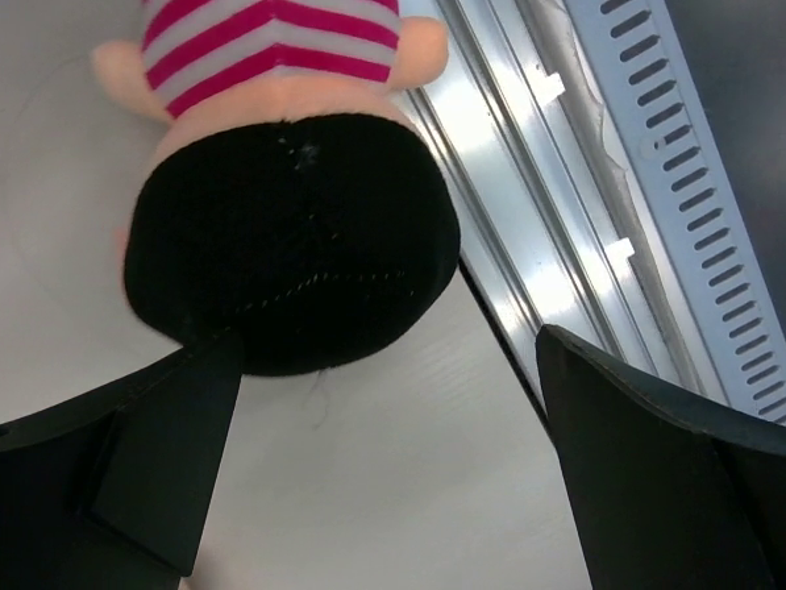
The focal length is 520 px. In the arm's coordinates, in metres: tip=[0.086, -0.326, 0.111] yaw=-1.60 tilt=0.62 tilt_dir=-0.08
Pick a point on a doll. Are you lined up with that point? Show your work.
Doll: pixel (294, 227)
Where the gripper would land, going straight down: (386, 323)
Offset right in the picture ≈ -0.027 m
Offset up in the picture ≈ 0.032 m
Picture right, in the arm's axes = (cos(yaw), sin(yaw)) = (cos(-1.60), sin(-1.60)) = (-0.029, -1.000)
Picture up, in the arm's axes = (-sin(yaw), cos(yaw)) = (1.000, -0.029)
Move = offset right * picture right + offset up * picture up = -0.027 * (-0.029, -1.000) + 0.032 * (1.000, -0.029) = (0.033, 0.026) m
Goal = tip + move = (0.086, -0.326) + (0.033, 0.026) = (0.119, -0.300) m
Length of the move = sqrt(0.033^2 + 0.026^2) = 0.042 m
Lined up (within 0.02 m)? 0.042 >= 0.02, so no
